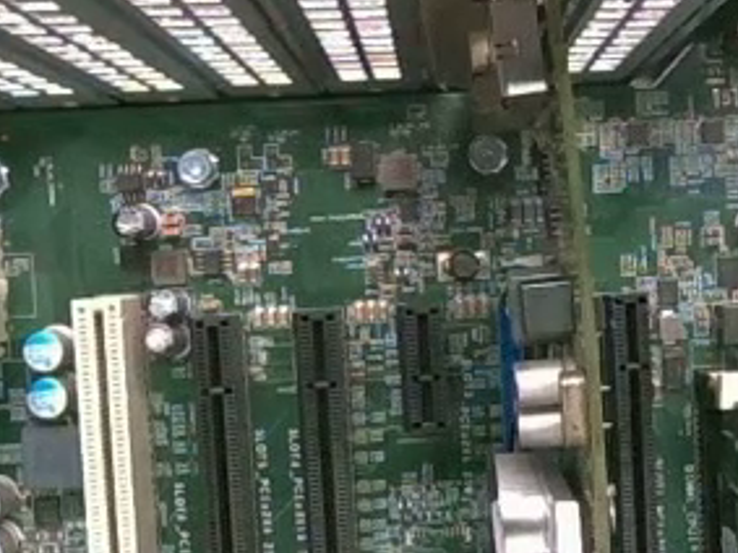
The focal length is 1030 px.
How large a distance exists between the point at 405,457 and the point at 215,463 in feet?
0.13

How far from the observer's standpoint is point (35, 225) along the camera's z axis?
0.22 meters

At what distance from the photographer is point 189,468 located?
0.21 metres

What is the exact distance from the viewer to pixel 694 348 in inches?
8.16

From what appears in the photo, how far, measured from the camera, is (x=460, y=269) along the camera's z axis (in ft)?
0.69

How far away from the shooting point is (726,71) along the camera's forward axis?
20.6 cm

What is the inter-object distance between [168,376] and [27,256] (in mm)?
37

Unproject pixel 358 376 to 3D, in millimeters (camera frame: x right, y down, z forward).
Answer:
(-2, 21, 212)

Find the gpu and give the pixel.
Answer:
[541, 549]

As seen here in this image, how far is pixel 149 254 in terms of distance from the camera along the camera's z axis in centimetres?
21.5

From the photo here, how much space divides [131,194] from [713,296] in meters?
0.12

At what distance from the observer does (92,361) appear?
20.4cm

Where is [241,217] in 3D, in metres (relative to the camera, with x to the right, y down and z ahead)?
(-0.025, -0.012, 0.214)

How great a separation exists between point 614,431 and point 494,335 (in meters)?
0.03

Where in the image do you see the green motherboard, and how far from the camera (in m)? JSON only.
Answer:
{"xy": [353, 215], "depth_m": 0.212}

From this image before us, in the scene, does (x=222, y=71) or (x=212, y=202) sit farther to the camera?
(x=212, y=202)

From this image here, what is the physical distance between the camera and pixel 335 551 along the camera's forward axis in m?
0.21

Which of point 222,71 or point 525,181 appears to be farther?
point 525,181
